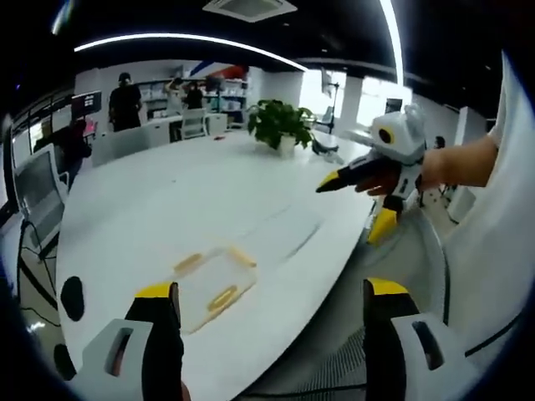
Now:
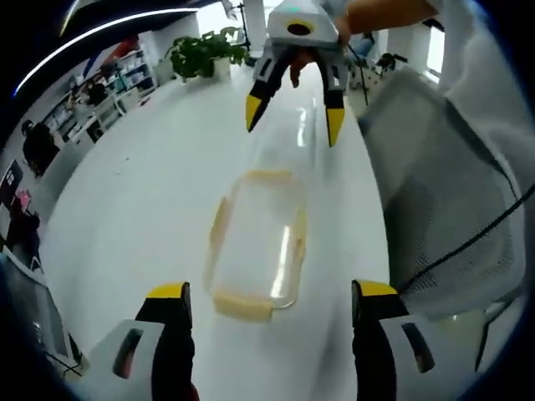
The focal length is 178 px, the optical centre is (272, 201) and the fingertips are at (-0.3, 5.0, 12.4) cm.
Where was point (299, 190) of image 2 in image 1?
[250, 278]
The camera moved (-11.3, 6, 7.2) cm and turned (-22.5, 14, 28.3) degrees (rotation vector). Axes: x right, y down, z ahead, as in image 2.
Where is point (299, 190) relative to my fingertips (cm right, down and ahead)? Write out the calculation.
Same point in image 1: (250, 278)
Lens distortion: small
Without the rotation = (250, 278) rotated by (22.5, -14, -28.3) degrees = (231, 219)
Disparity in x = 231 - 299 = -68 px
Pixels from centre = 231 - 272 = -41 px
Depth = (focal length * move right - pixels from centre * move ahead) / disparity = (178 * (-11.3) - (-41) * 7.2) / (-68) = (-2011.4 - (-295.2)) / (-68) = -1716.2 / (-68) = 25.2 cm
Right of the camera ≈ 4.0 cm
Down from the camera ≈ -1.6 cm
From the fingertips = (right, down, depth) - fingertips = (4.0, -1.6, 25.2) - (-0.3, 5.0, 12.4) = (4.3, -6.6, 12.8) cm
Would the fingertips close on that exact spot? no
